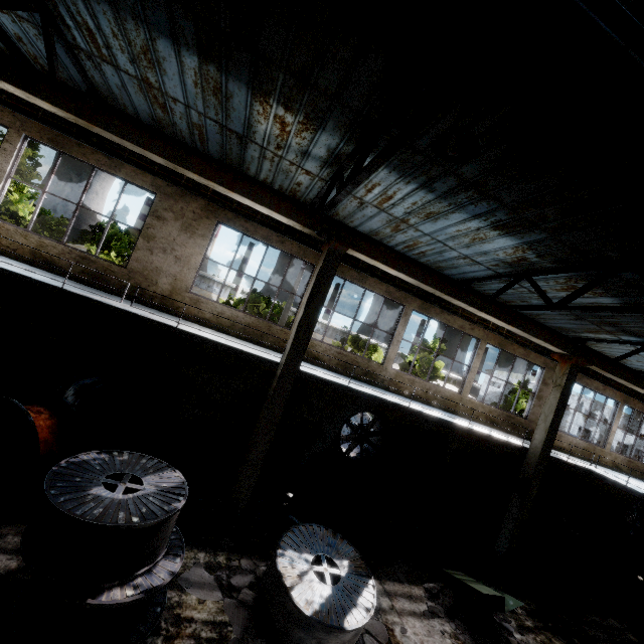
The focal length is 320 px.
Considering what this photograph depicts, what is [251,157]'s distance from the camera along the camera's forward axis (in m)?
9.84

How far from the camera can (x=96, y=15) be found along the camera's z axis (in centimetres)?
647

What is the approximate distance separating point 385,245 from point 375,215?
7.57 feet

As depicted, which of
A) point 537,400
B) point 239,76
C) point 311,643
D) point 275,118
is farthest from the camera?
point 537,400

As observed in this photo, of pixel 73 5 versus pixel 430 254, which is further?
pixel 430 254

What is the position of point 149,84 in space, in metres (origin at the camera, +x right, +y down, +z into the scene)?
(-4.32, -5.96, 8.06)

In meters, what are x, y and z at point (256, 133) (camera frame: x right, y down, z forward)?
(-1.73, -4.96, 8.47)

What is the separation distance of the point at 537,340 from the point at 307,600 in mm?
10724

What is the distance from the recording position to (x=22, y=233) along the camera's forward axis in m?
9.49

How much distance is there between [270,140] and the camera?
855cm

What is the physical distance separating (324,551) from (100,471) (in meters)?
4.52

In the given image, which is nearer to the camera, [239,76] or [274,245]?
[239,76]

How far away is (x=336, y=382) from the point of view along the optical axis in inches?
388

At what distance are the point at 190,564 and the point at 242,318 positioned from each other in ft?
23.0

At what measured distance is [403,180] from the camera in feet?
26.7

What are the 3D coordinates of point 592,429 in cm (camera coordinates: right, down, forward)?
(4080, 1618, 4862)

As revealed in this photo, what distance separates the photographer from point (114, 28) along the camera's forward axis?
6637mm

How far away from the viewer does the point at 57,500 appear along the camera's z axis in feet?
14.6

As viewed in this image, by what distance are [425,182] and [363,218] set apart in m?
3.48

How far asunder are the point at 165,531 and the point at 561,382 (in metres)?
13.2

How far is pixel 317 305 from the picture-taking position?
29.3ft

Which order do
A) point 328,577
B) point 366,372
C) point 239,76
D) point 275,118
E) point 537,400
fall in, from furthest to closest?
point 537,400 → point 366,372 → point 275,118 → point 239,76 → point 328,577

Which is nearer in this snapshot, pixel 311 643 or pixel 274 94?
pixel 311 643
